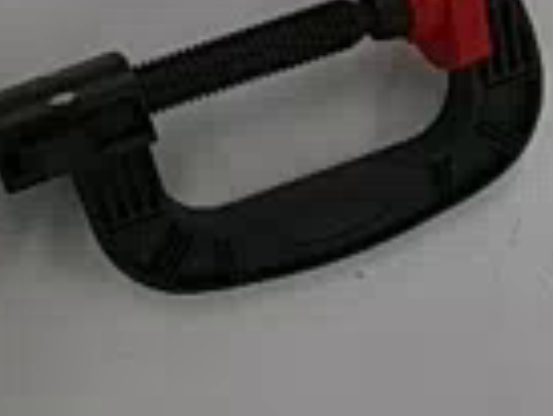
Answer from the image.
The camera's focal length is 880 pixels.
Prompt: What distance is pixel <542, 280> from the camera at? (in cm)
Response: about 23.7 centimetres

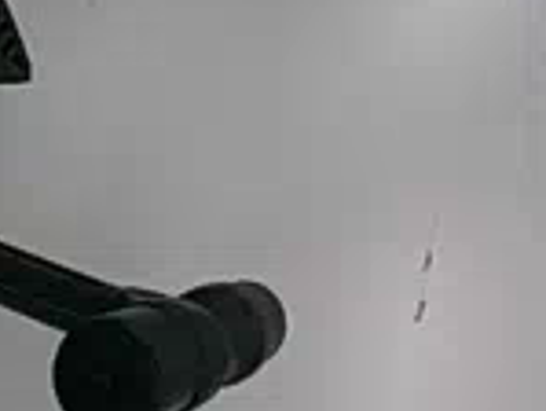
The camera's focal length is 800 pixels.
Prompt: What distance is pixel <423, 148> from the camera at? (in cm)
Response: about 55.4 centimetres

